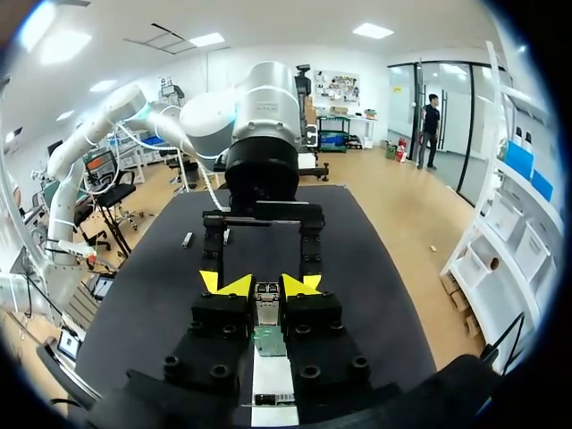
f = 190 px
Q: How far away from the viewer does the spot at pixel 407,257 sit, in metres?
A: 1.216 metres
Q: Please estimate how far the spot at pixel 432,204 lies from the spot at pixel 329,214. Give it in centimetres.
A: 225.9 centimetres
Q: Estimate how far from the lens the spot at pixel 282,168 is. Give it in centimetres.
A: 17.1 centimetres
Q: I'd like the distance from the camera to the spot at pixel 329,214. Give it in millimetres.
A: 533 millimetres
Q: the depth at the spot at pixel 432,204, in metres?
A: 1.798 metres
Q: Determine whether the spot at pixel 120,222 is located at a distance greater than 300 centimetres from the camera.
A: no
